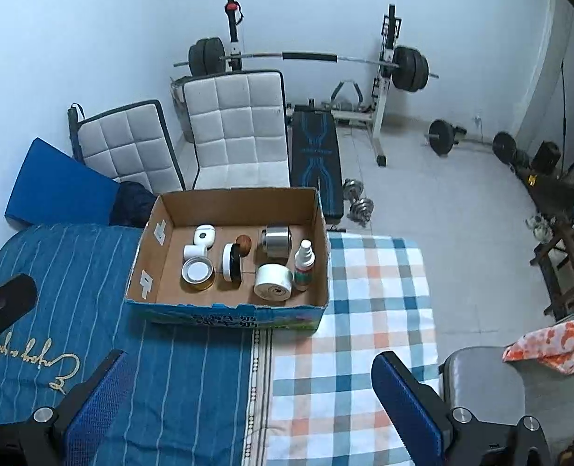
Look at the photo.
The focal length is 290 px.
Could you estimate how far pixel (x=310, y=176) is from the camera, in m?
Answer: Roughly 1.65 m from the viewpoint.
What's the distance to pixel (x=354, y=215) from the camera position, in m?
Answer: The camera is 1.62 m from pixel (x=354, y=215).
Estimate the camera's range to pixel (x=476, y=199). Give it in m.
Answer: Roughly 1.85 m.
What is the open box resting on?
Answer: A blue quilted cover
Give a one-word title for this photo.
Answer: Gym
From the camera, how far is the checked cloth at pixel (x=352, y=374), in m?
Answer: I'd estimate 0.46 m.
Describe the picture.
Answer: A gripper's view of an open cardboard box holding rolls of tape and other small items, set on a blue cover beside a checked cloth, with chairs and weightlifting equipment behind.
